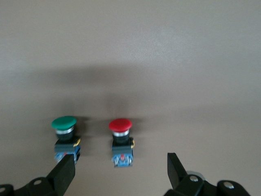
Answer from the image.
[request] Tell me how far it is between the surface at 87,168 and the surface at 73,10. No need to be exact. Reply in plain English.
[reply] The surface at 87,168 and the surface at 73,10 sit about 28 cm from each other.
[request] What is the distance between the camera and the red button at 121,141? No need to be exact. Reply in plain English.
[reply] From where the picture was taken, the red button at 121,141 is about 27 cm away.
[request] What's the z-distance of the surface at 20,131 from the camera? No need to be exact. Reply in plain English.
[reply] The camera is separated from the surface at 20,131 by 29 cm.
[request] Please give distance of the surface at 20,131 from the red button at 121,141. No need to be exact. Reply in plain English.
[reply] Between the surface at 20,131 and the red button at 121,141, the distance is 19 cm.
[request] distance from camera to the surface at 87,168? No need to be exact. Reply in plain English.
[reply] The surface at 87,168 sits 31 cm from the camera.
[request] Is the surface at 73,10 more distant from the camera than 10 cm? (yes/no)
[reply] yes
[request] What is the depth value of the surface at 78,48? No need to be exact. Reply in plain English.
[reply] The z-distance from the camera to the surface at 78,48 is 26 cm.
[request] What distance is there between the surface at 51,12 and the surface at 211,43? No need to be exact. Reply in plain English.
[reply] A straight line from the surface at 51,12 to the surface at 211,43 would be 26 cm long.
